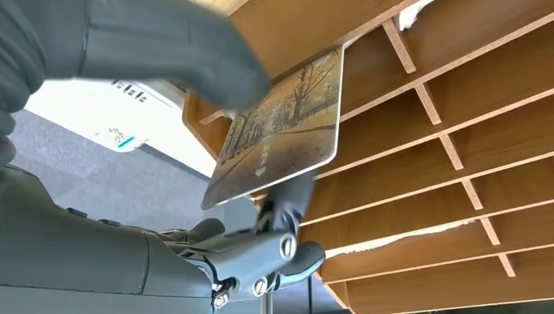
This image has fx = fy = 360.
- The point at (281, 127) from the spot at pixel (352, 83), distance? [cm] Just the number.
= 5.8
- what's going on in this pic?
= A grey robotic gripper is holding a thin rounded-corner card or booklet with a tree-lined scene on it, next to a brown wooden shelf unit with many slots.
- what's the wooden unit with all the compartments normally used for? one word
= Storage
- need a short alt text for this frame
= Robot gripper holding a picture-printed card
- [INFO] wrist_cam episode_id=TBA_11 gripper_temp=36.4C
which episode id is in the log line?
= TBA_11
